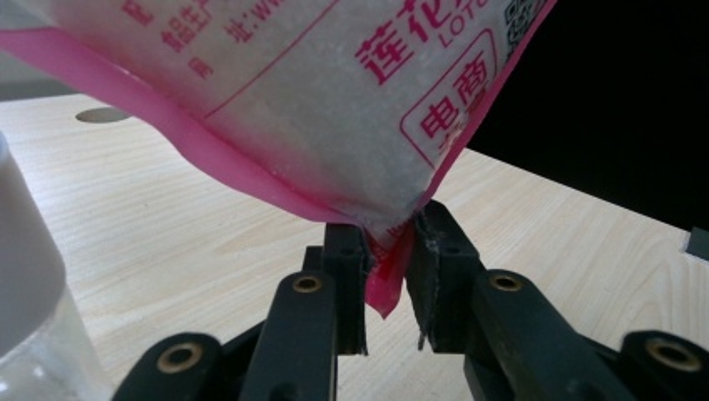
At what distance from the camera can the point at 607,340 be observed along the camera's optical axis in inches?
6.93

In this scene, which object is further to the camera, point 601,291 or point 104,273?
point 601,291

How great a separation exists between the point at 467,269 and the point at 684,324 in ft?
0.648

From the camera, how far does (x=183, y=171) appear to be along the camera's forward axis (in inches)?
10.82

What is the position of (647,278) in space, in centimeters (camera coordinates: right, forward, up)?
(18.1, 22.0, -4.9)

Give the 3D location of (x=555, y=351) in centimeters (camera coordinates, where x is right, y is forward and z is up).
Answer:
(2.9, 5.2, -2.2)

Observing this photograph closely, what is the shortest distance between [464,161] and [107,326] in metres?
0.294

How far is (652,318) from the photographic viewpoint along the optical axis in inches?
7.55

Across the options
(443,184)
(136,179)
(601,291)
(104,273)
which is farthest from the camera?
(443,184)

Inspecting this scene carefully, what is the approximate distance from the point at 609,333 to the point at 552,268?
47 mm

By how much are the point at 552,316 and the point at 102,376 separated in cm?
15.7

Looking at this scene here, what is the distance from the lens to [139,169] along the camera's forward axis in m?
0.271

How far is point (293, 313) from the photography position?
0.061m

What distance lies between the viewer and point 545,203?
0.288m

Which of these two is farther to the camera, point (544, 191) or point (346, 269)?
point (544, 191)

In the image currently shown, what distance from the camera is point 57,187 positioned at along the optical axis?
0.241 m

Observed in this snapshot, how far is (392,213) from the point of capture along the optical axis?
0.283ft
